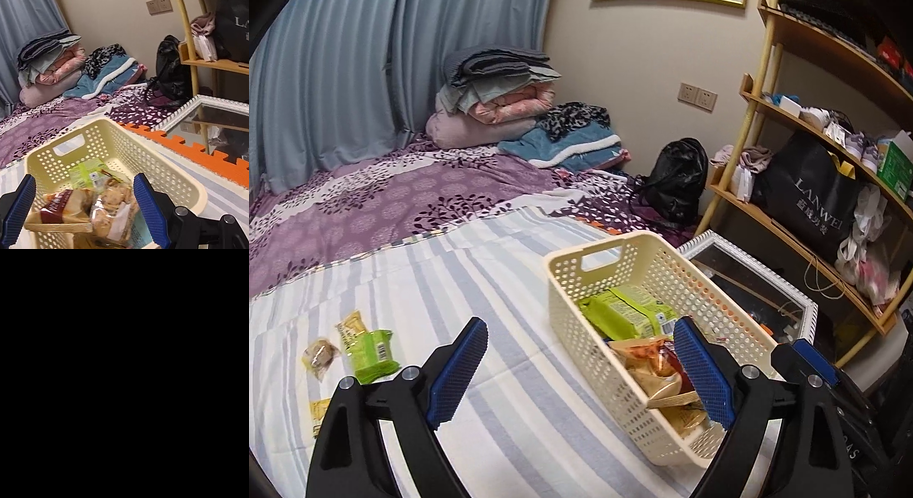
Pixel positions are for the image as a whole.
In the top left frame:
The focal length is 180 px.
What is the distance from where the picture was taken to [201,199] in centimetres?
15.8

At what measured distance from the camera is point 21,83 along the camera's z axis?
4.378 ft

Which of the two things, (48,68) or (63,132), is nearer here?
(63,132)

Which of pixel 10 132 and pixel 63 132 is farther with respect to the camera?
pixel 10 132

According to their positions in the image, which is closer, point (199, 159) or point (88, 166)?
point (88, 166)

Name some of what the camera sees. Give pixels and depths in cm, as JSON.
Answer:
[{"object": "snack-filled basket", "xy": [172, 188], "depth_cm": 22.5}]

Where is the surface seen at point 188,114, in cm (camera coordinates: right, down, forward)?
(20.8, -3.1, 54.1)

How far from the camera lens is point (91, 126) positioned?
0.373m

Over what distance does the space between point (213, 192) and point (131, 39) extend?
3.808 ft

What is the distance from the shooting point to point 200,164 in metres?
0.330

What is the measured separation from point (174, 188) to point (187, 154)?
6.50 inches

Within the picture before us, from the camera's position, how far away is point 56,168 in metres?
0.357

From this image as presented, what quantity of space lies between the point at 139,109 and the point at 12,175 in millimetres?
607

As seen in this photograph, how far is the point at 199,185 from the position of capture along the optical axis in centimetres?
17.4

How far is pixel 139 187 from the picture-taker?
110 millimetres

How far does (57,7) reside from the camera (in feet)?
4.627

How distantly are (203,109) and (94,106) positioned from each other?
65.2 cm

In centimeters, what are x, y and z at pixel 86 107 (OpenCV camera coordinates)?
(-22.5, -10.5, 104.5)
